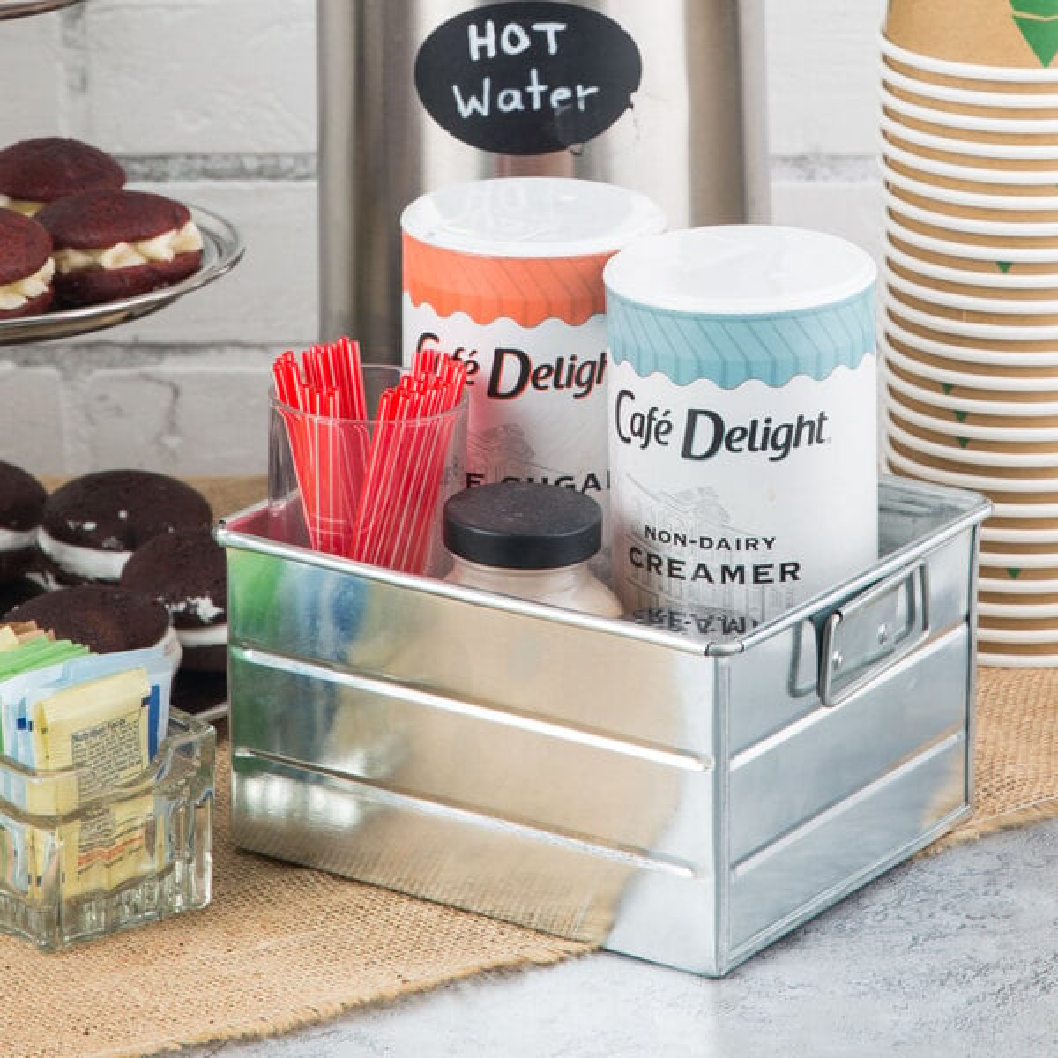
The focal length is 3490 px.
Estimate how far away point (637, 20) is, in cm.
110.5
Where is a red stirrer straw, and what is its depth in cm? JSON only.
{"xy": [360, 464], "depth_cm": 96.2}
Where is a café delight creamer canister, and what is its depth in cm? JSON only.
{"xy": [741, 417], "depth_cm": 92.3}
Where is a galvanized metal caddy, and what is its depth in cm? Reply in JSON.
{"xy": [609, 737], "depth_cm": 92.6}
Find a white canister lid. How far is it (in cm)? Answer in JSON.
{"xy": [741, 270], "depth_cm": 94.0}
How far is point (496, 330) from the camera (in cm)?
96.7
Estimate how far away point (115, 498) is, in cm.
115.7
